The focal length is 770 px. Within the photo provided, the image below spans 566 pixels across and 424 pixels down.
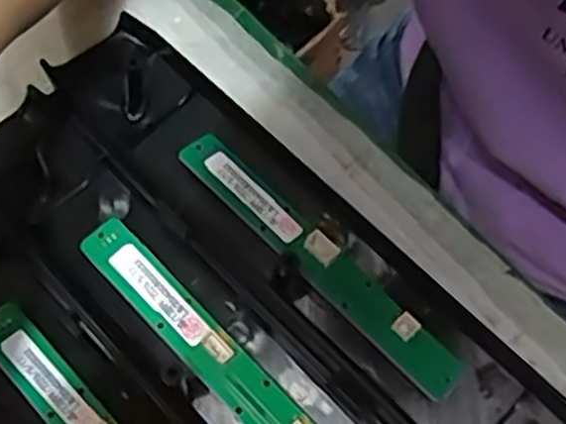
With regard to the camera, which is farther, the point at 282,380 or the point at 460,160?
the point at 460,160

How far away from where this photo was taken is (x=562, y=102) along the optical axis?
321 millimetres

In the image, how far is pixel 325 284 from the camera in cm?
29.1

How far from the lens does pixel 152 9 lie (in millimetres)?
352

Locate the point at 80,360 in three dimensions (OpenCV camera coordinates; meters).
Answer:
(-0.084, 0.062, 0.315)

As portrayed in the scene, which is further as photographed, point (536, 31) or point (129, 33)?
point (129, 33)

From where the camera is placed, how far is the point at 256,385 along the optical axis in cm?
28.4

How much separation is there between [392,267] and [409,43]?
0.287m

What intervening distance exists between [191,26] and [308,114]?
70 millimetres

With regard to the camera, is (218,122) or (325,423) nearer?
(325,423)

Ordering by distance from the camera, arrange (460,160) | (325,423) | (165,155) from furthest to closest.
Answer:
(460,160), (165,155), (325,423)

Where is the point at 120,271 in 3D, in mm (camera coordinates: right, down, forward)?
(-64, 24, 300)

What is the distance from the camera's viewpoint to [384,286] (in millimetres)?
296

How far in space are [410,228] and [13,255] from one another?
0.163 metres

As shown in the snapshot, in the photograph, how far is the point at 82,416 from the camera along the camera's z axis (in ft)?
0.930

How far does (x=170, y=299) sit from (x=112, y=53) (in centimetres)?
11.5

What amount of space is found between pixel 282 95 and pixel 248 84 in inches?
0.64

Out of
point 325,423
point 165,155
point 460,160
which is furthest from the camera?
point 460,160

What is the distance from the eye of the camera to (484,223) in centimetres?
47.3

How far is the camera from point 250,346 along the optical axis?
29.5 cm

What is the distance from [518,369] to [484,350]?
0.55 inches

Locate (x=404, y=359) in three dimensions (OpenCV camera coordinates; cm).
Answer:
(4.5, 5.4, 28.4)

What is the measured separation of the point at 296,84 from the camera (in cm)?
33.6
